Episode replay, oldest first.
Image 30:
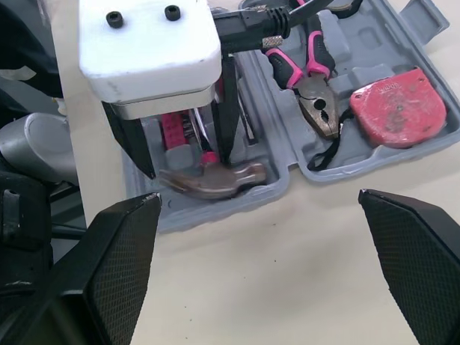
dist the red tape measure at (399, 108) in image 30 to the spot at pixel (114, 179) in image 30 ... 22.9 centimetres
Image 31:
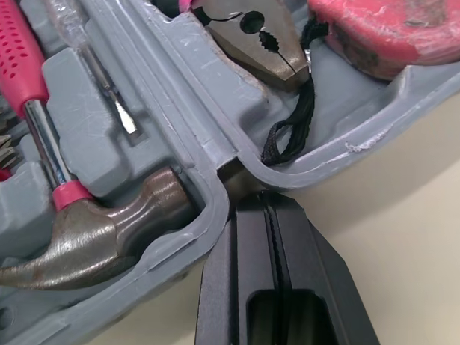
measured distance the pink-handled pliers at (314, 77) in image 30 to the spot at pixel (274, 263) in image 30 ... 14.7 centimetres
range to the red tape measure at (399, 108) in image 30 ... 21.0 centimetres
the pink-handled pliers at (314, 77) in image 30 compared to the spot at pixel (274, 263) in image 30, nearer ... The spot at pixel (274, 263) in image 30
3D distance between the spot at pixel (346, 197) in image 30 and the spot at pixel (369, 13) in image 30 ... 17.1 centimetres
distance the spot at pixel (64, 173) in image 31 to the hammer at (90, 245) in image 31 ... 3.1 centimetres
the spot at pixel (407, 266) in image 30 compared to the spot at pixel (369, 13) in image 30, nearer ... The spot at pixel (407, 266) in image 30
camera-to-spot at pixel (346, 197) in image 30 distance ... 21.2 centimetres
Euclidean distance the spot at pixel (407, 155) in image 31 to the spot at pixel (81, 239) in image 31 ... 11.3 centimetres
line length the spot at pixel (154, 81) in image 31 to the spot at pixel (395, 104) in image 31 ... 8.0 centimetres
